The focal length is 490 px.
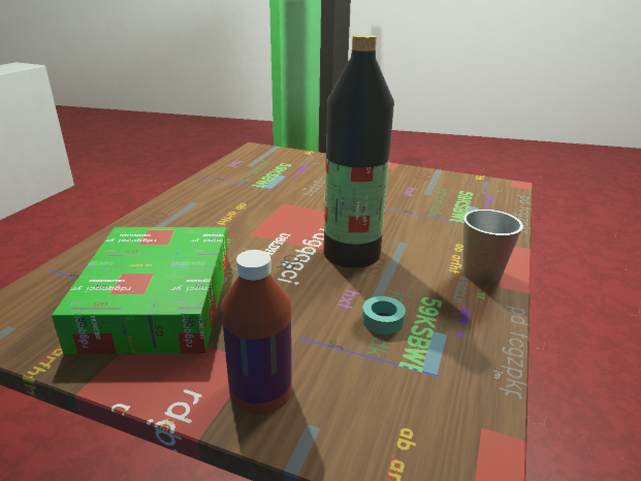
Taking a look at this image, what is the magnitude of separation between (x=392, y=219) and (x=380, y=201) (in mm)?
184

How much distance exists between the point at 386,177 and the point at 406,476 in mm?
389

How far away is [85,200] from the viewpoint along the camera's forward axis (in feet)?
8.473

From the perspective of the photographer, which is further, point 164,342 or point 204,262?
point 204,262

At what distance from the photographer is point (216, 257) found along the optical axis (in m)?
0.636

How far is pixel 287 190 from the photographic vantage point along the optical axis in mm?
970

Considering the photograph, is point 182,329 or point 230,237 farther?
point 230,237

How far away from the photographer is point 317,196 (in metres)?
0.946

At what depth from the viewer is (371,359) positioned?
1.822 feet

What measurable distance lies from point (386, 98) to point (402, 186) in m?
0.390

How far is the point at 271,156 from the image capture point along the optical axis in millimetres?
1141

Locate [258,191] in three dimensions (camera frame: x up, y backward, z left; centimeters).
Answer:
(9.6, -96.3, 12.1)

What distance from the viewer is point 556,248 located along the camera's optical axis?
7.329ft

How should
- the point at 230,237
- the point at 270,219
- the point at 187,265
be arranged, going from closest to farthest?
the point at 187,265 → the point at 230,237 → the point at 270,219

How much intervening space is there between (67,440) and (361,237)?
1.067 m

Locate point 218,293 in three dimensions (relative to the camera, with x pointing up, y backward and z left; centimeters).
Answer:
(-6.9, -64.2, 13.3)

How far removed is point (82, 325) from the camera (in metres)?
0.534
